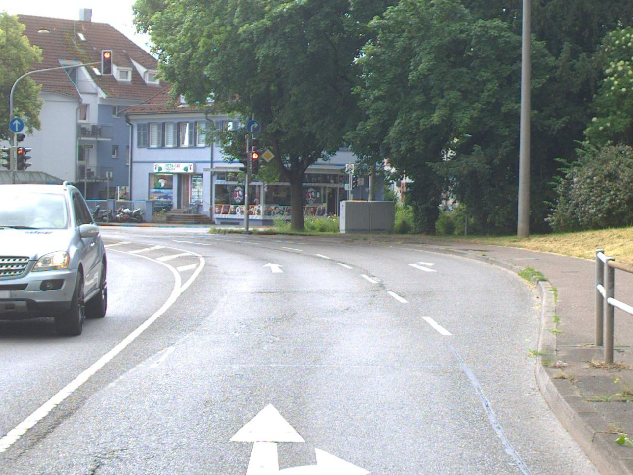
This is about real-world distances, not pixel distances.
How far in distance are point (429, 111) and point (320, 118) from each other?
9816 mm

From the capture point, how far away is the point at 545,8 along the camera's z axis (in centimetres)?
5210

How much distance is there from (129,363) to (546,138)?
3879 cm

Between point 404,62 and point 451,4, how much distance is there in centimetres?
258

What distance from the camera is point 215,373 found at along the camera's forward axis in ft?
48.6

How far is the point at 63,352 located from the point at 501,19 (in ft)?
124

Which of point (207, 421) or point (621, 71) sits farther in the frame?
point (621, 71)

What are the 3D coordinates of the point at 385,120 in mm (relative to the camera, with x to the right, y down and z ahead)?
(2190, -3684, 53575)

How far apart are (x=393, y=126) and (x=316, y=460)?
4450cm

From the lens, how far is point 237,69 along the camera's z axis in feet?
190

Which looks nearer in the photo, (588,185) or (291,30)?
(588,185)

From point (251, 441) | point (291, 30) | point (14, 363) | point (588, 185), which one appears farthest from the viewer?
point (291, 30)

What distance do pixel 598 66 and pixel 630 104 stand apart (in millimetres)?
1539

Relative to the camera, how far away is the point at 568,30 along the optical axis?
2112 inches

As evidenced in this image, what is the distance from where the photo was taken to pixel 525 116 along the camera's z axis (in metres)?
51.4

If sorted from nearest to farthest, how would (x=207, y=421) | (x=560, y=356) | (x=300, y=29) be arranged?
(x=207, y=421), (x=560, y=356), (x=300, y=29)

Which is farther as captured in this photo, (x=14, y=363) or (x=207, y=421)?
(x=14, y=363)

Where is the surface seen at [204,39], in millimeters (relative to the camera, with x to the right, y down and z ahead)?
(-3934, -6886, 59061)

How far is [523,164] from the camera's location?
5266 cm

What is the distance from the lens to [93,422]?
11.6m

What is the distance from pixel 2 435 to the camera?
11.0 m

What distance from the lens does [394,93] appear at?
170 feet

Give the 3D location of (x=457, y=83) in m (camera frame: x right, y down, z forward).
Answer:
(4.29, -4.65, 51.13)
